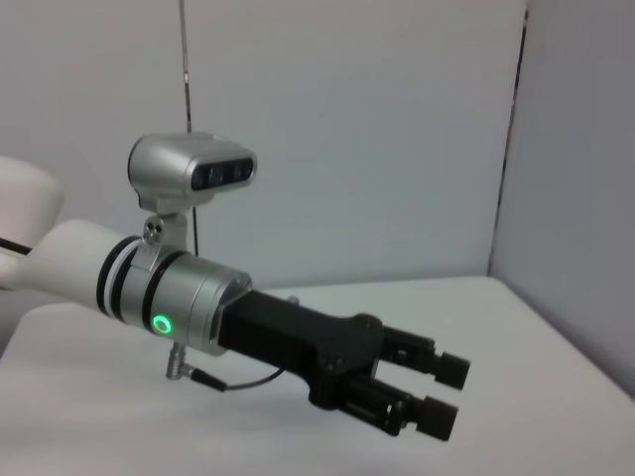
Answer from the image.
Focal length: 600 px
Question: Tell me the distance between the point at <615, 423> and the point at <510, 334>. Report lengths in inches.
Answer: 5.9 inches

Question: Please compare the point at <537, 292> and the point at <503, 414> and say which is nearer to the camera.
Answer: the point at <503, 414>

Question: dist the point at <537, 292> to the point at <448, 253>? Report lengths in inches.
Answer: 4.9 inches

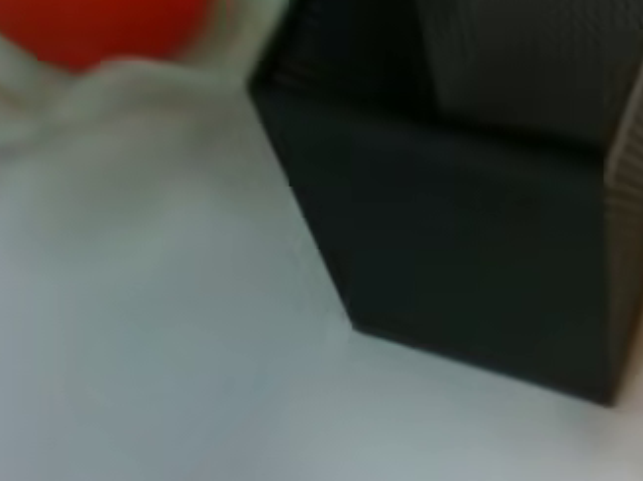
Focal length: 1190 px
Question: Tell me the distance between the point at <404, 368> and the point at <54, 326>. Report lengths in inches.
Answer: 4.0 inches

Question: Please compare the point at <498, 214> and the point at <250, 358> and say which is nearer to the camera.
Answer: the point at <498, 214>

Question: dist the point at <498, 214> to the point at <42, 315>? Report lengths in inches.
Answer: 6.3 inches

